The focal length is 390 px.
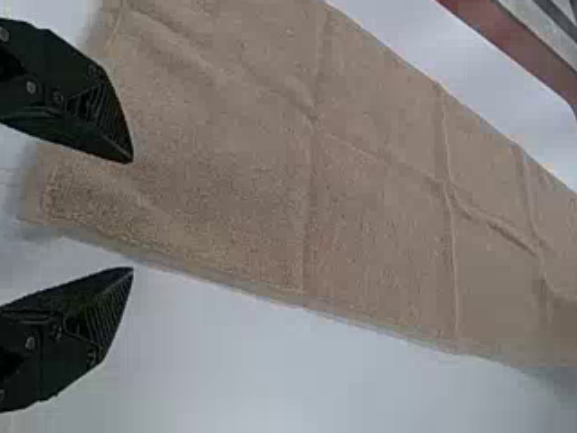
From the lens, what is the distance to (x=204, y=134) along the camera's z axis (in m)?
0.310

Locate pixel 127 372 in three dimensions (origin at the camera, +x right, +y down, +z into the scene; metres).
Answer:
(-0.100, 0.097, 0.237)

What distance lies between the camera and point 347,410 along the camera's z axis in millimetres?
327

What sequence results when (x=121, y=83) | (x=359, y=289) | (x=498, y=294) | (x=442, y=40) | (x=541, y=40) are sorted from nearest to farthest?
(x=121, y=83) < (x=359, y=289) < (x=498, y=294) < (x=442, y=40) < (x=541, y=40)

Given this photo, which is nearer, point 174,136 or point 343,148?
point 174,136

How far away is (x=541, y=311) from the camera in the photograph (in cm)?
52.4

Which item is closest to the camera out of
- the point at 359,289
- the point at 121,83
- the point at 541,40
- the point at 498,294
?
the point at 121,83

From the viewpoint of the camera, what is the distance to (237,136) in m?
0.327

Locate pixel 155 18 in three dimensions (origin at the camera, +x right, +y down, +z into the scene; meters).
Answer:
(-0.108, -0.161, 0.310)

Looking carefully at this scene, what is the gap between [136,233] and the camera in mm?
260

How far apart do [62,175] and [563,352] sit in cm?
60.7

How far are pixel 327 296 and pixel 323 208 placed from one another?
80 millimetres

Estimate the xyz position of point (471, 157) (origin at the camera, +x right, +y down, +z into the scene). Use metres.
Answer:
(0.244, -0.079, 0.533)

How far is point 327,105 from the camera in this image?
40.1 centimetres

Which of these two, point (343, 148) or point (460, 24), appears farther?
point (460, 24)

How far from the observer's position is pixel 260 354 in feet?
0.961

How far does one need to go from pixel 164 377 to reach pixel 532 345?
454 millimetres

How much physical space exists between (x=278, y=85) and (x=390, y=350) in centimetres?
27.2

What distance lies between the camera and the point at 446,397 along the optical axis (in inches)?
15.46

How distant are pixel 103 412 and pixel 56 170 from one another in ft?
0.495

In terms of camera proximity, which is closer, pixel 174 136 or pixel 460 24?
pixel 174 136

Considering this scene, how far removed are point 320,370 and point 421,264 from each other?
16.6 cm

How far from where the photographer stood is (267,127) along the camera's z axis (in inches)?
13.69
